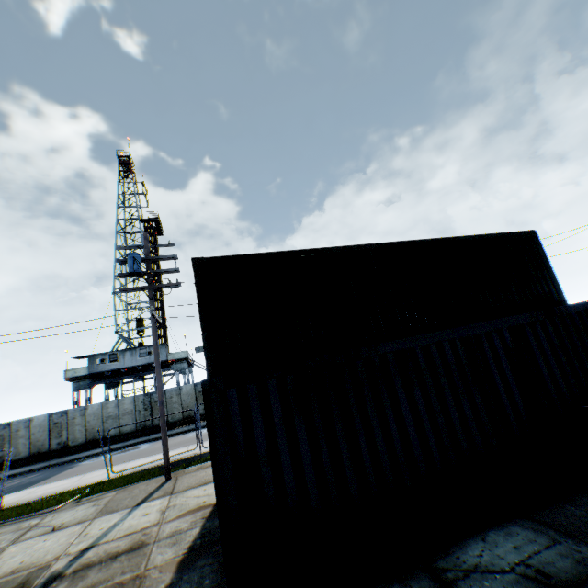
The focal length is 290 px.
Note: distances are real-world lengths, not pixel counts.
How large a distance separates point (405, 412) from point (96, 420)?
27.9 meters

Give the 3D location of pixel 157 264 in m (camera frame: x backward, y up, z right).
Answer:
(-37.75, 3.83, -17.52)

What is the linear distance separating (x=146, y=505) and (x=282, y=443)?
23.6ft

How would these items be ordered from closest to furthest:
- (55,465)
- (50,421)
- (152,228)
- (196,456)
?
(196,456), (55,465), (50,421), (152,228)

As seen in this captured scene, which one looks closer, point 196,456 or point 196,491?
point 196,491

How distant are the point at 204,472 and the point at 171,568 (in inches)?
223

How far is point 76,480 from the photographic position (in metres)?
13.7

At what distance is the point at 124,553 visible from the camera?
19.8 feet

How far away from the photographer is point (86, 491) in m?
11.1

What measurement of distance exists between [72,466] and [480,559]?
934 inches

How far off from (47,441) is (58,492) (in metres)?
14.9

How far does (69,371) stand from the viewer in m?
27.7

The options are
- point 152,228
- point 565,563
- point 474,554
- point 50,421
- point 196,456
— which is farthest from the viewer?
point 152,228

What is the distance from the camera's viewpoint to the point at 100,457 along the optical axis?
19.8m

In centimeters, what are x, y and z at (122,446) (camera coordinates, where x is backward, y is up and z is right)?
(-2172, -1123, -1266)

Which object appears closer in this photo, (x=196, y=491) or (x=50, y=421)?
(x=196, y=491)

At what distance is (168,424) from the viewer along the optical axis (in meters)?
25.4

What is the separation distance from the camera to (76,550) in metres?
6.62

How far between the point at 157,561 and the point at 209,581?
156 centimetres

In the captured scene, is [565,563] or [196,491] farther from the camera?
[196,491]

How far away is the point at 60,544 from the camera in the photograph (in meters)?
7.14

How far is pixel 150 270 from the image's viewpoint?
12.5 m

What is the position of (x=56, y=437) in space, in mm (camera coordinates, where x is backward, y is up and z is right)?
(-23188, -11340, -18731)
